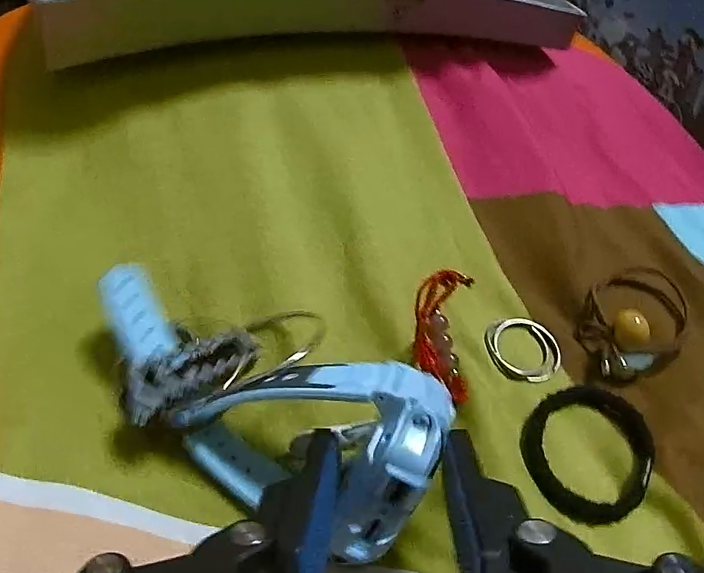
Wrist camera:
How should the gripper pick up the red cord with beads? Pinch it gently around the beads and lift slowly so that the thin cord doesn't snag.
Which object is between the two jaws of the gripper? The light blue watch
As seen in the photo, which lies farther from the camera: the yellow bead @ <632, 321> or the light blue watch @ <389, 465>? yellow bead
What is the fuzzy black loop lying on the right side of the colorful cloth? It looks like a hair tie.
